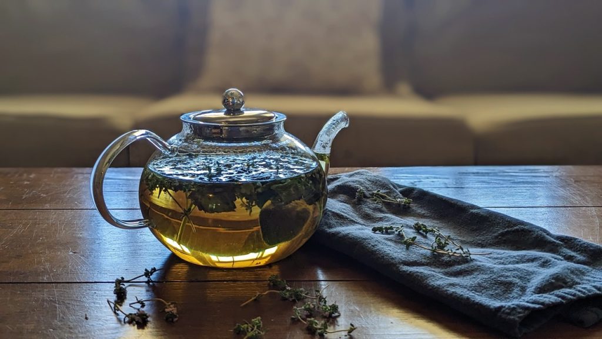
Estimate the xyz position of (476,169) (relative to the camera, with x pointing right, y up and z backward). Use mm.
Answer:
(316, 1, -1119)

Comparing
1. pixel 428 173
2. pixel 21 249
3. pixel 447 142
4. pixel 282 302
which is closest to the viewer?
pixel 282 302

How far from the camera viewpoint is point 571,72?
212 centimetres

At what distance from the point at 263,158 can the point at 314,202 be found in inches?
2.6

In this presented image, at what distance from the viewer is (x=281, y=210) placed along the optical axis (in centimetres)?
59

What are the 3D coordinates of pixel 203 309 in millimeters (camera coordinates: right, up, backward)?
(-88, -125, -555)

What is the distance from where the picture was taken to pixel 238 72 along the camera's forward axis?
2.08 metres

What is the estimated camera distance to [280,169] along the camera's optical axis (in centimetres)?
61

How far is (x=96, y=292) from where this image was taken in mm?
594

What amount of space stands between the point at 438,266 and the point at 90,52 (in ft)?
5.71

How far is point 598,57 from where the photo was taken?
2119mm

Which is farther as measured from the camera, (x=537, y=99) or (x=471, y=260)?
(x=537, y=99)

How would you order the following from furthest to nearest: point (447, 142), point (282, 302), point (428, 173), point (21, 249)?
point (447, 142)
point (428, 173)
point (21, 249)
point (282, 302)

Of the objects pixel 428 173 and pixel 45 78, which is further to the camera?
pixel 45 78

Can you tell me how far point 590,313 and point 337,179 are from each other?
0.46 meters

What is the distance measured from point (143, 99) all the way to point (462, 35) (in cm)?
109

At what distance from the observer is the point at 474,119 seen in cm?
187

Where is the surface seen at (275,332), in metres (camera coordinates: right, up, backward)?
(-0.02, -0.14, -0.52)

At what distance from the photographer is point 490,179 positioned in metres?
1.03

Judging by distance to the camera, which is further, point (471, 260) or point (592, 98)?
point (592, 98)

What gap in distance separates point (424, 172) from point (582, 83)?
51.6 inches

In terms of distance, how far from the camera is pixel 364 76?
2.09 meters

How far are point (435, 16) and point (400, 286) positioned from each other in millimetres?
1696
